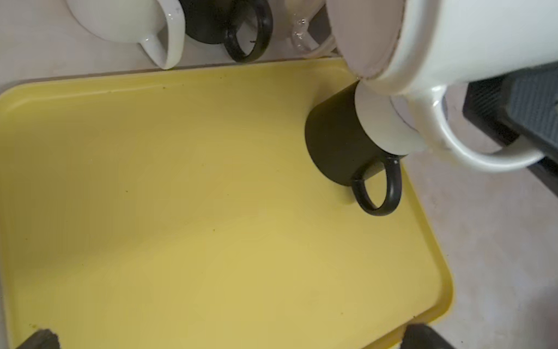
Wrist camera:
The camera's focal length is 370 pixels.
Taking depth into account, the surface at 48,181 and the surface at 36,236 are 3.7 cm apart.
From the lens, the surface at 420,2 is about 10.4 cm away.
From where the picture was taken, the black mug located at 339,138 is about 34.4 cm away.
